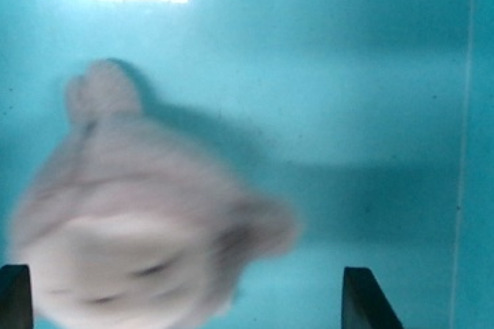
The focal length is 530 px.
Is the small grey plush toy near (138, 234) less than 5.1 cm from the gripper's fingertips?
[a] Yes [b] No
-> a
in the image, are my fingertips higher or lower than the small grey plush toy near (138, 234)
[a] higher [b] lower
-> b
